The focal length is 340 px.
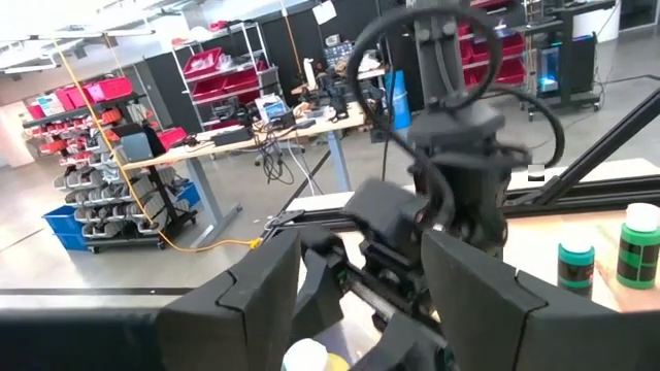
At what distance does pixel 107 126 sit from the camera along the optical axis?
240.8 cm

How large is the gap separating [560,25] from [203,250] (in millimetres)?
3735

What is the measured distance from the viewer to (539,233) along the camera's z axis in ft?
1.704

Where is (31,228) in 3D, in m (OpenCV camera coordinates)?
(-3.550, 0.469, 3.893)

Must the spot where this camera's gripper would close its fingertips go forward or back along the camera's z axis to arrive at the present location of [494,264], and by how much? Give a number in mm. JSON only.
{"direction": "back", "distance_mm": 33}

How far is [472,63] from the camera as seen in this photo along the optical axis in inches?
150.43

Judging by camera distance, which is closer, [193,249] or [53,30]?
[193,249]

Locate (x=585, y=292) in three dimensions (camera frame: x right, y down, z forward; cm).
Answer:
(28.4, 11.7, 37.2)

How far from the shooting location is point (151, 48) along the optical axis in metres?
4.779

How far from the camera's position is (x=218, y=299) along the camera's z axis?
63 millimetres

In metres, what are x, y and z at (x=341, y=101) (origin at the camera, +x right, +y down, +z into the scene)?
(0.056, -0.533, 2.046)

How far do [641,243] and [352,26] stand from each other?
4517 mm

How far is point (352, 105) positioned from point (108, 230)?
2.385m

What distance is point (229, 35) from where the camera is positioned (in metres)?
4.537

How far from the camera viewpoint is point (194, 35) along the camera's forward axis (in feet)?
15.000

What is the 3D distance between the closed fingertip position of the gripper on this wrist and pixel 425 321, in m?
0.129

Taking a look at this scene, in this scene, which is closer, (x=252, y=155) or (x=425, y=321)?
(x=425, y=321)

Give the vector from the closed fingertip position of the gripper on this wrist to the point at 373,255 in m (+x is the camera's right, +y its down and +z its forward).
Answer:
(0.019, 0.029, 0.130)

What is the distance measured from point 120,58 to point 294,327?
19.141 ft

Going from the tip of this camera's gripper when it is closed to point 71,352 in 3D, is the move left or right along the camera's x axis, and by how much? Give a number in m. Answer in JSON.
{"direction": "left", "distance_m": 0.038}

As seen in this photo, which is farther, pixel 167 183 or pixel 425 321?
pixel 167 183

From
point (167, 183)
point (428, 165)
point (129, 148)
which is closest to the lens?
point (428, 165)

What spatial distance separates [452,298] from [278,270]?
44mm

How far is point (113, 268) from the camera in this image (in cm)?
268.1

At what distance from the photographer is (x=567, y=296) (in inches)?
2.45

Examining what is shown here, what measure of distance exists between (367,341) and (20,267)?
408.8cm

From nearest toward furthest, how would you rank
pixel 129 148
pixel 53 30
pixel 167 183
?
pixel 129 148
pixel 167 183
pixel 53 30
